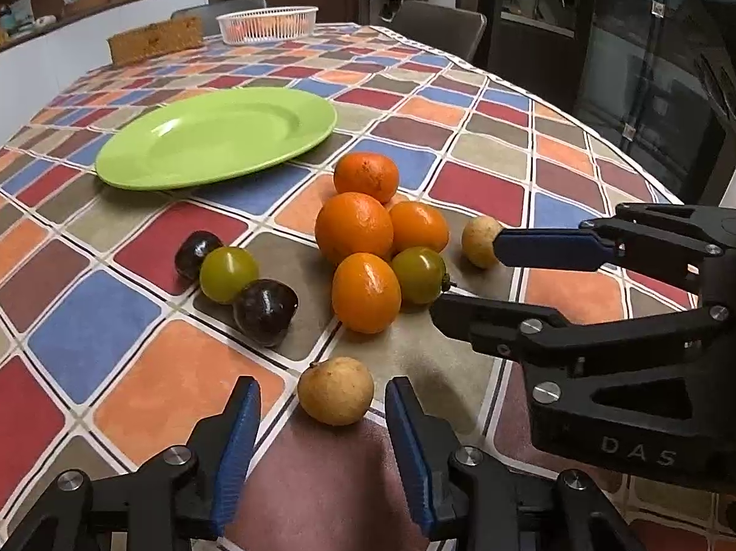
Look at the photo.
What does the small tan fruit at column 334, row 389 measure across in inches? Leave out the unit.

1.0

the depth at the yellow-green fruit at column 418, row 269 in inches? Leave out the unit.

6.5

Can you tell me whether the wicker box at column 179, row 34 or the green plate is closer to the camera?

green plate

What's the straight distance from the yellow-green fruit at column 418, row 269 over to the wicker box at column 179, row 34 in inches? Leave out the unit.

38.3

